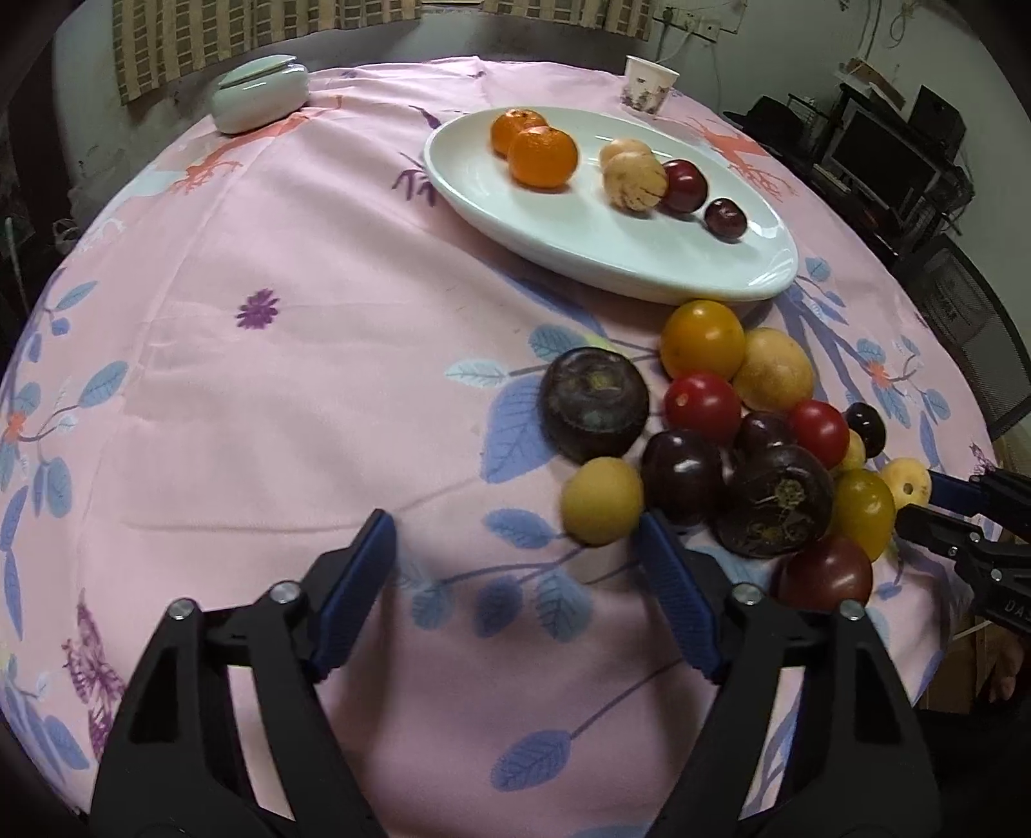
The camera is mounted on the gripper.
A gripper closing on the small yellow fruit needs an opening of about 26 millimeters.
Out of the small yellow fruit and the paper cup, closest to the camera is the small yellow fruit.
